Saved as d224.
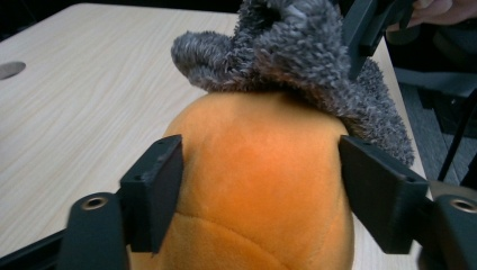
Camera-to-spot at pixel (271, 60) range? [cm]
8.4 centimetres
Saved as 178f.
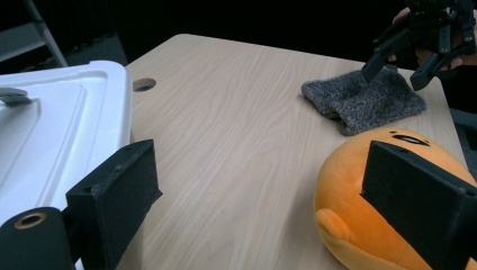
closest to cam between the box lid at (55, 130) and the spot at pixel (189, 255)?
the box lid at (55, 130)
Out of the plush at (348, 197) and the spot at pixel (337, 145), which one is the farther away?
the spot at pixel (337, 145)
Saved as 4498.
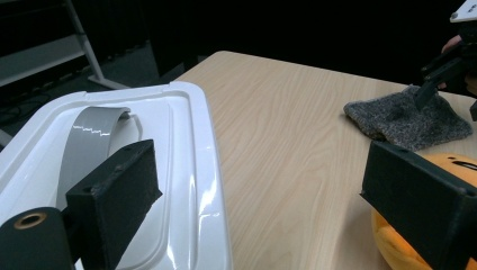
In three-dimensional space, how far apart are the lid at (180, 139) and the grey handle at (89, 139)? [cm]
7.2 centimetres
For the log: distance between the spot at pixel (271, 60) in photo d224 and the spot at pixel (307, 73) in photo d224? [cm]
1.4 centimetres
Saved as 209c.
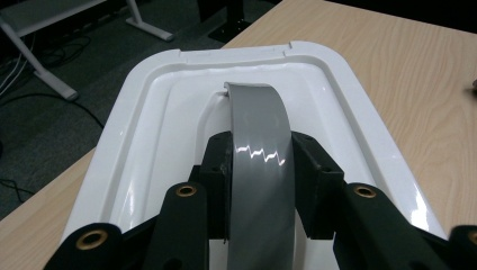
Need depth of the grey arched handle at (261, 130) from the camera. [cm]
9.0 centimetres
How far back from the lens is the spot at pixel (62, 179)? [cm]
28.6 centimetres
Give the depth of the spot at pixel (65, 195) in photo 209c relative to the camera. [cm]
27.3 centimetres
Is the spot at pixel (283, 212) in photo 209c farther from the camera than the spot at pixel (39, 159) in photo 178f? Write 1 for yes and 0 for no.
0
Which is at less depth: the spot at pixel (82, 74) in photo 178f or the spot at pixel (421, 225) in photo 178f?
the spot at pixel (421, 225) in photo 178f
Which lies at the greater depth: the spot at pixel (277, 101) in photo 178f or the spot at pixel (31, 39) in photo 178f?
the spot at pixel (31, 39) in photo 178f
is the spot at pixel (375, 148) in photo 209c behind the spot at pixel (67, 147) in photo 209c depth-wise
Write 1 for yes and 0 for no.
0
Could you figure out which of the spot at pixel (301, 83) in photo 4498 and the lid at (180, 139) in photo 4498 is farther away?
the spot at pixel (301, 83) in photo 4498
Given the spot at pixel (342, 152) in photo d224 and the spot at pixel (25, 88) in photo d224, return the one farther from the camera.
the spot at pixel (25, 88) in photo d224
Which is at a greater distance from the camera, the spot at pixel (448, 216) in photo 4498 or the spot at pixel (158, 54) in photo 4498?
the spot at pixel (158, 54) in photo 4498
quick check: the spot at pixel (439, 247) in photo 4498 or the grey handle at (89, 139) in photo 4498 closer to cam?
the spot at pixel (439, 247) in photo 4498
